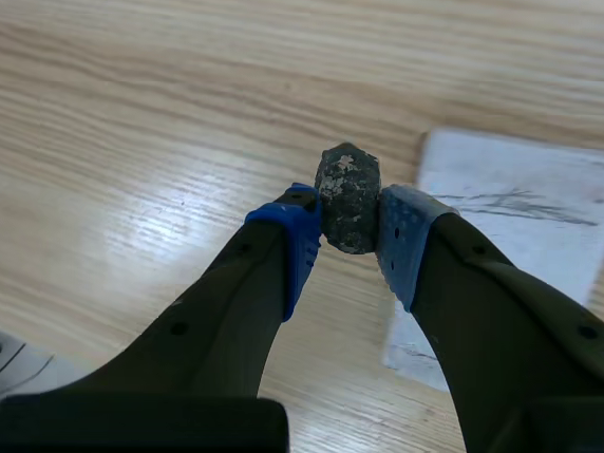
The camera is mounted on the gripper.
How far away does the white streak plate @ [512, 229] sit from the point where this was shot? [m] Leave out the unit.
0.136
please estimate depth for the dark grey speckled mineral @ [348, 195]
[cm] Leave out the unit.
13.8
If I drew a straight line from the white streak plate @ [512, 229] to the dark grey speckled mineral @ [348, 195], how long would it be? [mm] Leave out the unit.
55
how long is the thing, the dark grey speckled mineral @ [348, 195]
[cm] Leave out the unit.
3.8
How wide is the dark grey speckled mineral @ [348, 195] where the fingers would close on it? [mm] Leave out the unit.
20
